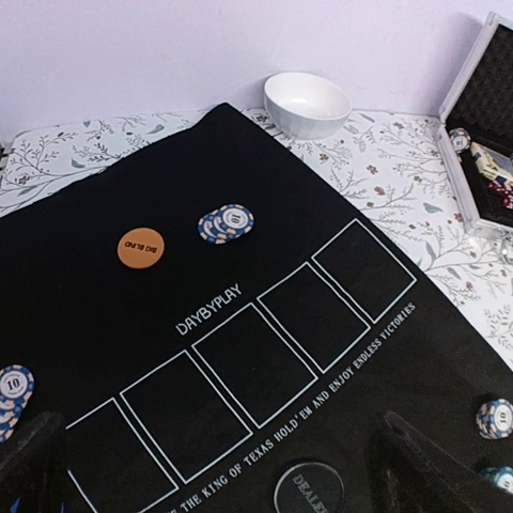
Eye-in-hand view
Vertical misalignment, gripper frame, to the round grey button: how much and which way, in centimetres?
Down by 19.4 centimetres

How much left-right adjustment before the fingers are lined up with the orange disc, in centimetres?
Left by 7.8 centimetres

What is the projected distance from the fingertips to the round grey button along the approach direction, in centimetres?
Around 8.1 centimetres

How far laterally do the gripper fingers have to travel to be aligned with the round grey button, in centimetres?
Right by 7.7 centimetres

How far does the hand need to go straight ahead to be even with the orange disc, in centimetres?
Around 27.4 centimetres

